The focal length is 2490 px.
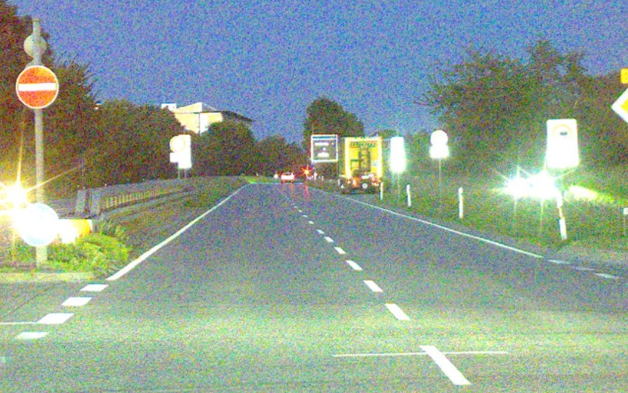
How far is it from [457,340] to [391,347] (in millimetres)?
1096

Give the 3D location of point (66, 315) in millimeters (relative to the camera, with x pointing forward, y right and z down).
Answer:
(26257, -2611, 1244)

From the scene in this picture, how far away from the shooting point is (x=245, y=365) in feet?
64.6

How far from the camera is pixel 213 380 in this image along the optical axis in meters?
18.3

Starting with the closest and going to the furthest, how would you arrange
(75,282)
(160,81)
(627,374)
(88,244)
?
(627,374) < (75,282) < (160,81) < (88,244)

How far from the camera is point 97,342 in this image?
73.1 feet

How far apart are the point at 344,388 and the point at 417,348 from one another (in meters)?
3.78

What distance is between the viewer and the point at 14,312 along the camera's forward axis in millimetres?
26487

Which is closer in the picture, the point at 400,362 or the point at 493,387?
the point at 493,387

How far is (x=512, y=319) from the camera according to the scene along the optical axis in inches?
1021

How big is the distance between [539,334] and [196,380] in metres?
6.12

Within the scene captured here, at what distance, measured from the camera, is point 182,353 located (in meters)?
21.0

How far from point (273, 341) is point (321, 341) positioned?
0.44 m

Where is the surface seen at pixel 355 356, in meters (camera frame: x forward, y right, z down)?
(20.62, 0.34, 1.31)

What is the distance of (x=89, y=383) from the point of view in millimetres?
17962

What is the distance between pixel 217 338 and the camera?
22997 mm

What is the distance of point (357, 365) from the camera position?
1980cm

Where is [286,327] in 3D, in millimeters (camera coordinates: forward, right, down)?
(24452, -274, 1279)

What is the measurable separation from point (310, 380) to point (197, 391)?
1236 mm

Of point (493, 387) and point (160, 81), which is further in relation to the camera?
point (160, 81)

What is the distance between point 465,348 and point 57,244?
18.0m

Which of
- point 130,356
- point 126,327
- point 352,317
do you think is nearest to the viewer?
point 130,356
